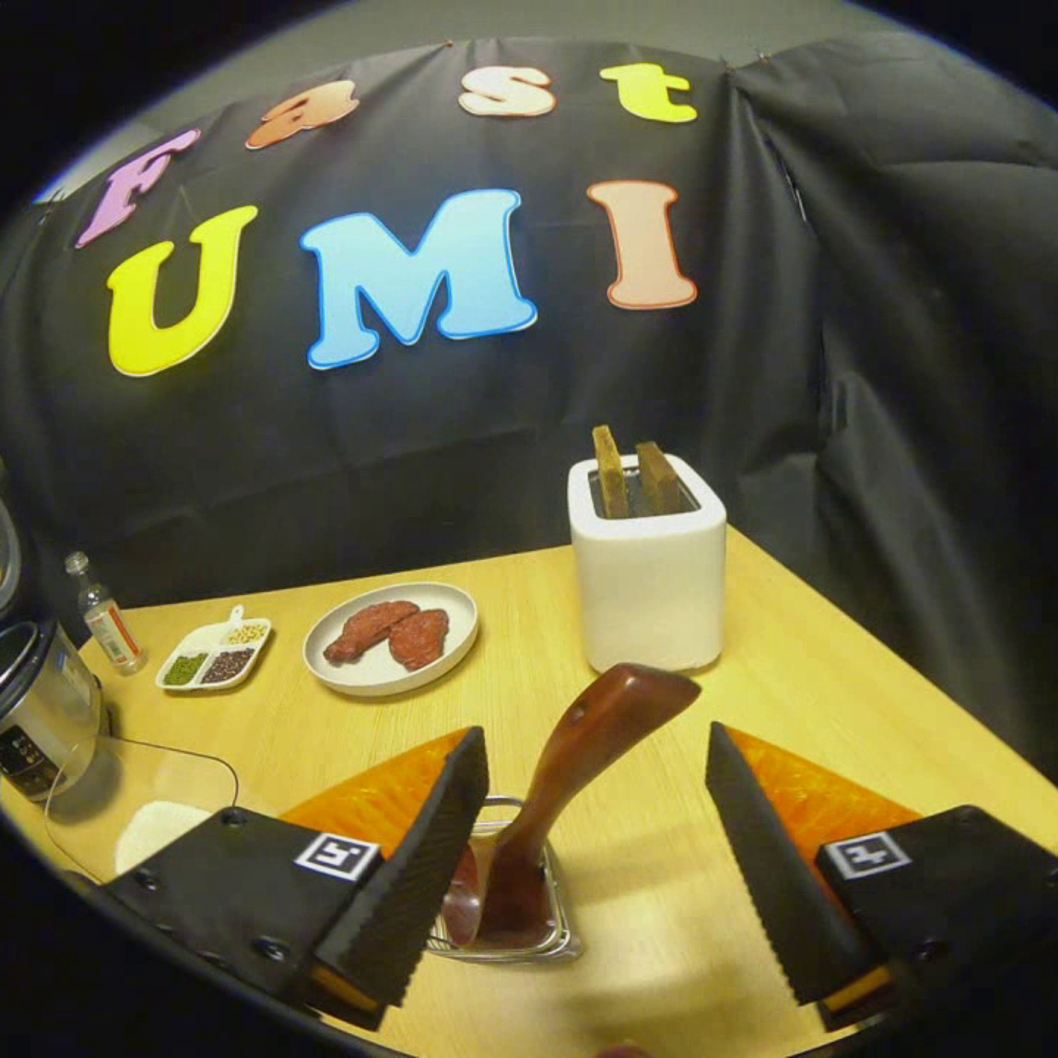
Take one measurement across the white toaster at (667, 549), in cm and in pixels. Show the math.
Real size ≈ 10.7 cm
Edges: (573, 548), (725, 551)
Apparent size = √((725 − 573)² + (551 − 548)²) = 152 px
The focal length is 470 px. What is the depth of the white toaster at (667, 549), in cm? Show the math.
Distance = focal length × real size ÷ apparent size = 470 × 10.7 ÷ 152 = 33.1 cm
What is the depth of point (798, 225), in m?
0.631
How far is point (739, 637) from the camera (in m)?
0.413
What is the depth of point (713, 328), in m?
0.738
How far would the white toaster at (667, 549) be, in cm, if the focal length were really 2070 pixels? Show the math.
Distance = focal length × real size ÷ apparent size = 2070 × 10.7 ÷ 152 = 145.7 cm
